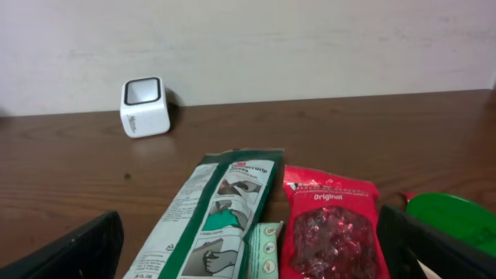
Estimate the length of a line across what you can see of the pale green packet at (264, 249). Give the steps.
Real span ≈ 2.6 cm
Edges: (250, 248), (277, 251)
Span in the image = √((277 - 250)² + (251 - 248)²) = 27 px
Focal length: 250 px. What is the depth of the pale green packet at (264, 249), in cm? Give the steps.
Depth = focal length · real span / span in the image = 250 · 2.6 / 27 = 24.1 cm
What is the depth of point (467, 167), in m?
0.360
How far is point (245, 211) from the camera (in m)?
0.269
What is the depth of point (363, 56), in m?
0.549
